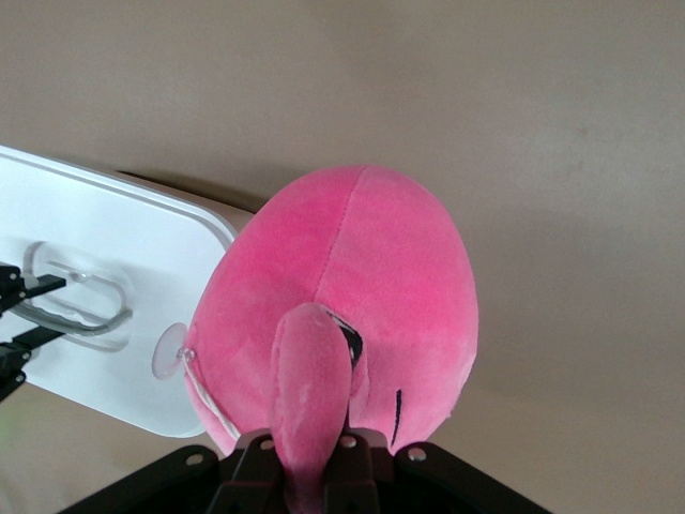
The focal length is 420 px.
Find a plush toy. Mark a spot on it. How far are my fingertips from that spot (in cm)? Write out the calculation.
Where the fingertips would meet: pixel (317, 409), depth ≈ 16.4 cm
Plush toy: pixel (336, 313), depth ≈ 16.7 cm
Forward = object depth − fingertip depth = 16.7 − 16.4 = 0.3 cm
Right of the fingertips ≈ 0.7 cm
Down from the fingertips ≈ -3.8 cm
Distance = √(forward² + right² + down²) = √(0.3² + 0.7² + (-3.8)²) = 3.9 cm
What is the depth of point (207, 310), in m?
0.187
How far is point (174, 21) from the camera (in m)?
0.464
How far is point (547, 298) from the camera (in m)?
0.443
